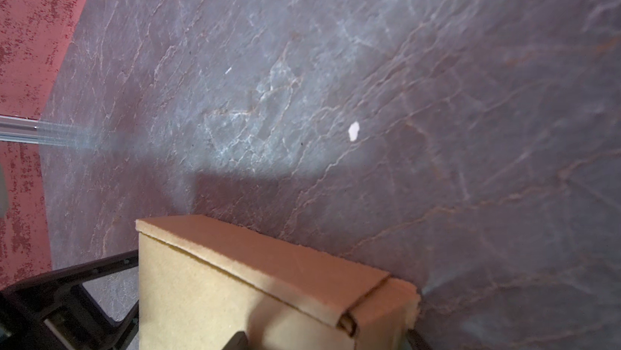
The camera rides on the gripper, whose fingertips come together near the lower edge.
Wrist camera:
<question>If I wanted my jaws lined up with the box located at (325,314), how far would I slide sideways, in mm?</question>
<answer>right by 2 mm</answer>
